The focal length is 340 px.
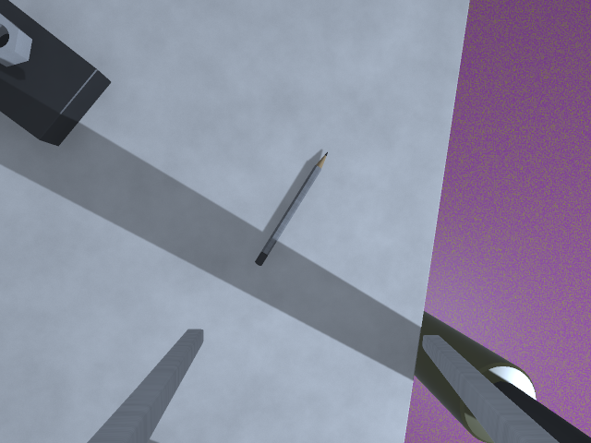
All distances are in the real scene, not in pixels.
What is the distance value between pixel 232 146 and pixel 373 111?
153 millimetres

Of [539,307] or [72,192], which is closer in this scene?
[72,192]

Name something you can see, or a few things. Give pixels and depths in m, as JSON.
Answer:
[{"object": "pencil", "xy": [290, 211], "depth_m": 0.341}, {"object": "box", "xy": [46, 82], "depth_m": 0.291}, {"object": "nut", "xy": [15, 45], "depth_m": 0.272}]

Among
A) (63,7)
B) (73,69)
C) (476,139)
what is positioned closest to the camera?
(73,69)

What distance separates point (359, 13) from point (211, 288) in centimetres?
32.5

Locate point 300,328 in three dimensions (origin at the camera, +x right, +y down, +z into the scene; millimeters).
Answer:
(5, 113, 354)

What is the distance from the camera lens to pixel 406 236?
365 mm

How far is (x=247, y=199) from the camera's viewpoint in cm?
34.4

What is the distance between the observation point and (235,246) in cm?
34.4

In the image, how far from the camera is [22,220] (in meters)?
0.320

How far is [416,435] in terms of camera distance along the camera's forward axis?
1.078m

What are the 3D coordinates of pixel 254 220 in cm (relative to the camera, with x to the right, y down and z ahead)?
(-4.2, -0.1, 34.5)

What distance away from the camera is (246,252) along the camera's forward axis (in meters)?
0.345

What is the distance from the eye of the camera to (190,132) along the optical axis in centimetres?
33.5

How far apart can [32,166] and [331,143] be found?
0.958 feet

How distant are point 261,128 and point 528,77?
1146 millimetres

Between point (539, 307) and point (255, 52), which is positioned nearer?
point (255, 52)

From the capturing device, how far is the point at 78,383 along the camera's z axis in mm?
330
